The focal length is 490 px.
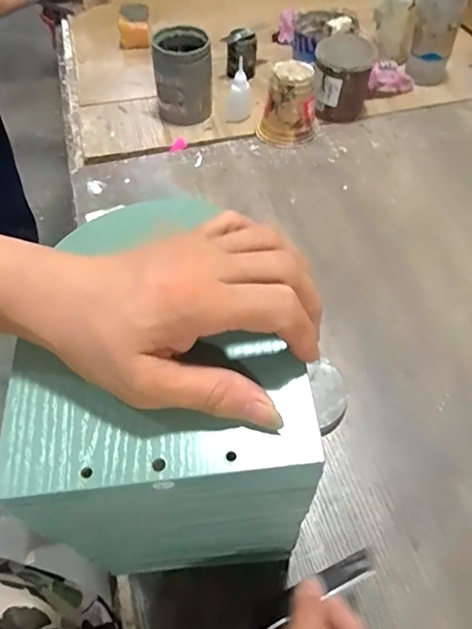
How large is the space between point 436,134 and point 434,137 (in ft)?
0.038

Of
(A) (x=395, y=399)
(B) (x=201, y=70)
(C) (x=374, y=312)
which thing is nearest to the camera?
(A) (x=395, y=399)

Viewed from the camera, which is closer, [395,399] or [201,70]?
[395,399]

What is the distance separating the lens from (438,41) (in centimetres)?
76.9

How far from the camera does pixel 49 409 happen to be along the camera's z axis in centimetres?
23.3

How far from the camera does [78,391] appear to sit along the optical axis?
237 millimetres

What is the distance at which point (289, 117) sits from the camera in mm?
701

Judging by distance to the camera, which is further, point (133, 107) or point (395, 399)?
point (133, 107)

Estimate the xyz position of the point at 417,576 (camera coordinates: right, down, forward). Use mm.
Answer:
(151, 218, 407)

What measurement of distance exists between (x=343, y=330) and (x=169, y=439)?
0.339 m

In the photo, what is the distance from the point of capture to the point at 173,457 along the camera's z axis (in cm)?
21.8

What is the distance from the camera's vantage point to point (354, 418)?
48.4 cm

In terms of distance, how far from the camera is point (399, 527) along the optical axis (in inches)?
16.88

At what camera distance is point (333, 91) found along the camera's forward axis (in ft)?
2.408

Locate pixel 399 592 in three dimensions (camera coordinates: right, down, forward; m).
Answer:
(0.134, 0.228, 0.401)

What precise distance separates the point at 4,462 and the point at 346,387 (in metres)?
0.348

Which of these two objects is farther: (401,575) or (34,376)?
(401,575)

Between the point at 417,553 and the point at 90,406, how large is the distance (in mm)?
330

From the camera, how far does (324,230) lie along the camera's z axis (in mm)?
620

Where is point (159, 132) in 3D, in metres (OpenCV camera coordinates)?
(-0.115, -0.276, 0.743)

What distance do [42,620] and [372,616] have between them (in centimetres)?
25.0

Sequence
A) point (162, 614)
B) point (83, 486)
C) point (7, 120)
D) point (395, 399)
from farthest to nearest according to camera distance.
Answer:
point (7, 120), point (395, 399), point (162, 614), point (83, 486)

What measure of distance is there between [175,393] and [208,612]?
270 millimetres
